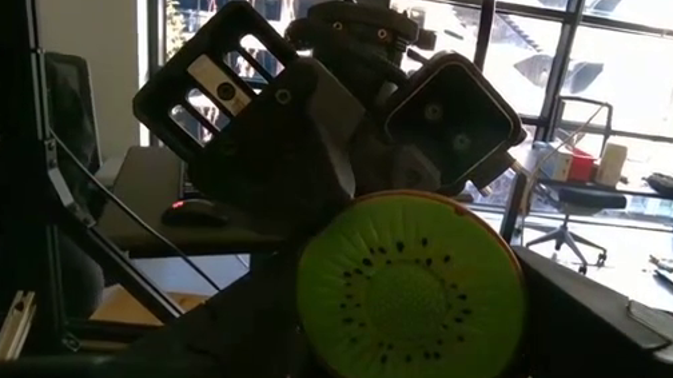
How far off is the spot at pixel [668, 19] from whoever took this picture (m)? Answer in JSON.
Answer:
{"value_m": 3.124}
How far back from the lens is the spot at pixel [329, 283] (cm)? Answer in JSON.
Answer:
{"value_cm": 9.3}
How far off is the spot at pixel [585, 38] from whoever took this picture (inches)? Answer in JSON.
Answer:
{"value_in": 126.3}
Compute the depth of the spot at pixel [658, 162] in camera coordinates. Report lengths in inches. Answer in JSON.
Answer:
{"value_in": 133.4}
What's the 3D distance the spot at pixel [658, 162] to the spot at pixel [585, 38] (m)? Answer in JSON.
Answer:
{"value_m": 1.225}
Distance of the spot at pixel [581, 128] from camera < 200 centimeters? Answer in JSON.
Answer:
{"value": false}
